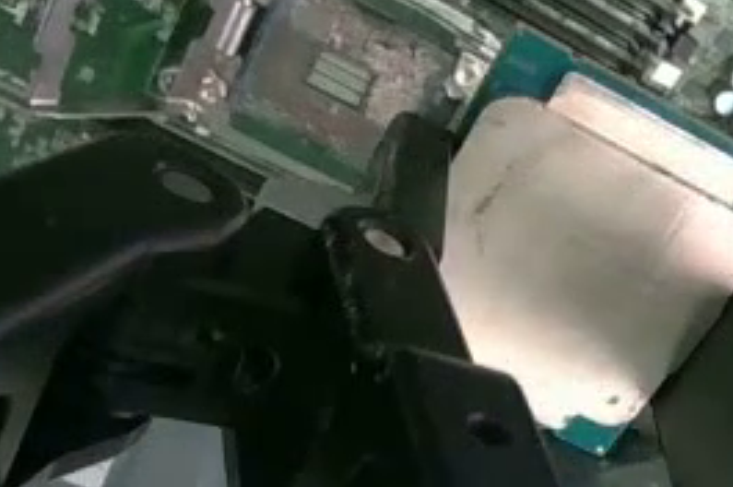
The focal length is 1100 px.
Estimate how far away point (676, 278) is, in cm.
15.0
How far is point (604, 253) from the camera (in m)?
0.15
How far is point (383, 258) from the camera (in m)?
0.11
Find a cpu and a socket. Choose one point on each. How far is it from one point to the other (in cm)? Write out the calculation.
Cpu: at (596, 272), depth ≈ 15.0 cm
Socket: at (333, 76), depth ≈ 35.5 cm
Difference across the image ≈ 9.8 cm
Depth difference = 35.5 - 15.0 = 20.5 cm
Straight-line distance = √(difference across the image² + depth difference²) = √(9.8² + 20.5²) = 22.7 cm
